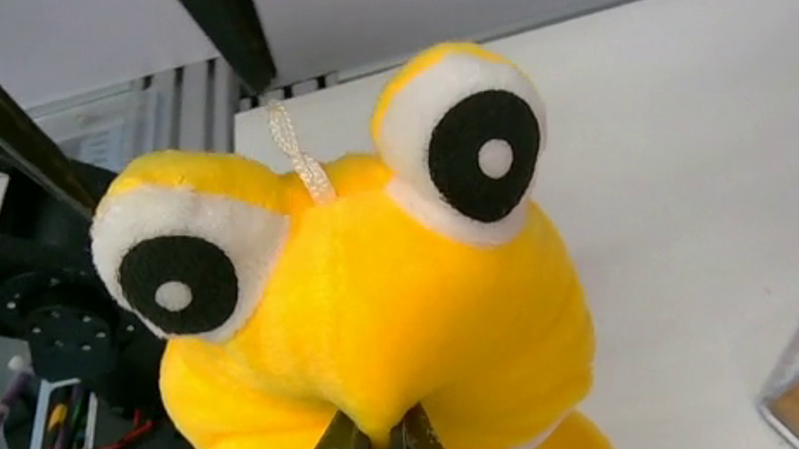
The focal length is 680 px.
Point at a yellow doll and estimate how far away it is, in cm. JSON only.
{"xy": [369, 286], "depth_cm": 12.0}
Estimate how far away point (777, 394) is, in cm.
31.5
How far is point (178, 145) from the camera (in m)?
0.530
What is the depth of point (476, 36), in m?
0.563
